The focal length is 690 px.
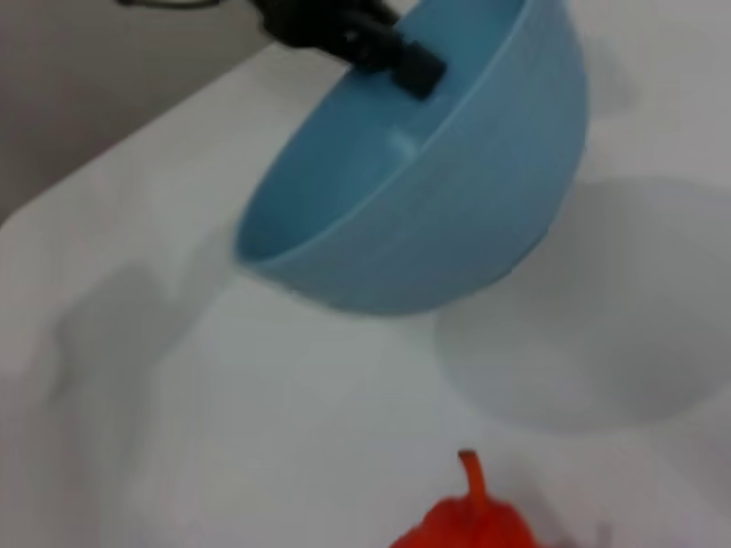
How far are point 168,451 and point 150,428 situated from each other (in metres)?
0.023

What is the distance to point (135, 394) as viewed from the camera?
0.390 meters

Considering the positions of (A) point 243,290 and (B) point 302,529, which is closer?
(B) point 302,529

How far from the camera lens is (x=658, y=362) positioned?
0.274 m

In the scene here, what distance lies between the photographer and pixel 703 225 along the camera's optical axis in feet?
1.016

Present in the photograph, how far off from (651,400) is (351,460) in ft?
0.411

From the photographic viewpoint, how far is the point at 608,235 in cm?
32.7

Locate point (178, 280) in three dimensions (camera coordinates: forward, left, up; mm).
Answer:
(448, 126, -3)

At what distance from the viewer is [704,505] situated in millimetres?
234

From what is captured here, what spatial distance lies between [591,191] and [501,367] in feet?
0.362

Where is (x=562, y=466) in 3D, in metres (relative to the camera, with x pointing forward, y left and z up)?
(0.262, -0.071, -0.072)

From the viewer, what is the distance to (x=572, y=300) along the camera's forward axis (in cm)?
31.0

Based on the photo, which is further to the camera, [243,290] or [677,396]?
[243,290]

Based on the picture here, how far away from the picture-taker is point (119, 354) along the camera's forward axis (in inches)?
16.55

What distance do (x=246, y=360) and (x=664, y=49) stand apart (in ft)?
0.974

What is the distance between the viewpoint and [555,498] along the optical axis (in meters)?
0.256

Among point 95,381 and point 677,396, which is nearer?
point 677,396

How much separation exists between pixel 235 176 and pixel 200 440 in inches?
8.87

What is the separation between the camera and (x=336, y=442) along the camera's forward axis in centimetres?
31.1

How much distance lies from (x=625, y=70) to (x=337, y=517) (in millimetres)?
297

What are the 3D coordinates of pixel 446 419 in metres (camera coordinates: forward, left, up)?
(0.295, -0.031, -0.061)
